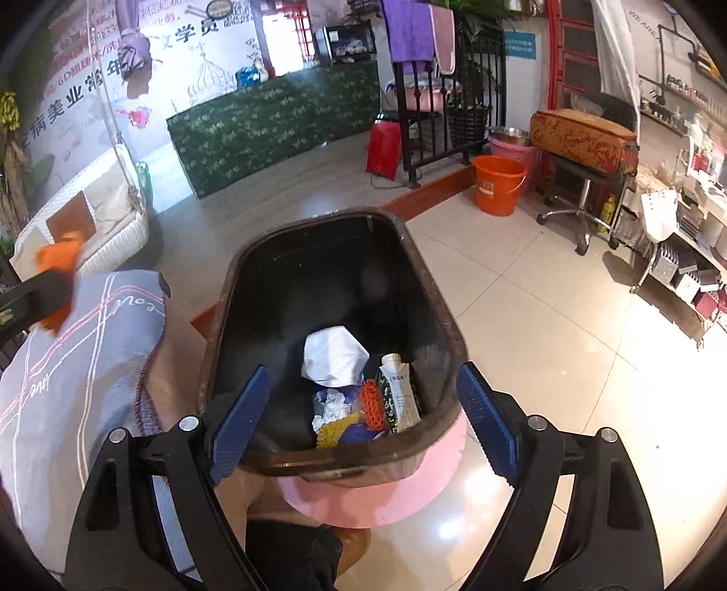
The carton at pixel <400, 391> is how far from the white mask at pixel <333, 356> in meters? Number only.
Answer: 0.126
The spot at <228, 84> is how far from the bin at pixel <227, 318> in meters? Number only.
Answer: 2.600
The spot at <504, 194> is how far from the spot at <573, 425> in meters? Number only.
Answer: 1.104
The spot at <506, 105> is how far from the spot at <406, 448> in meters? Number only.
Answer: 2.162
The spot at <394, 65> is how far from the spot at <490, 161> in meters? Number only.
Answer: 0.740
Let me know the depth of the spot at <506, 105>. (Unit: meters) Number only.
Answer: 1.452
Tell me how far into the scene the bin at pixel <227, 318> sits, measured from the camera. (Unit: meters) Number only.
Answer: 0.243
